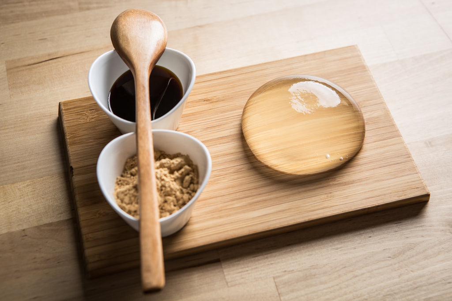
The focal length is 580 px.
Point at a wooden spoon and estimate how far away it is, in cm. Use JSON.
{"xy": [141, 61], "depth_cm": 38.0}
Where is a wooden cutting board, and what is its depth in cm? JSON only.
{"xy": [238, 170], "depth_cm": 39.8}
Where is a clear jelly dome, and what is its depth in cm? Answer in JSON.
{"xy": [302, 125], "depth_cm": 40.3}
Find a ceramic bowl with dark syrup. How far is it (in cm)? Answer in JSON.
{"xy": [161, 89], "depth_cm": 39.9}
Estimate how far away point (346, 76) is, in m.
0.439
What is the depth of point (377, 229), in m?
0.394
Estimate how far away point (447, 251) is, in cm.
38.9
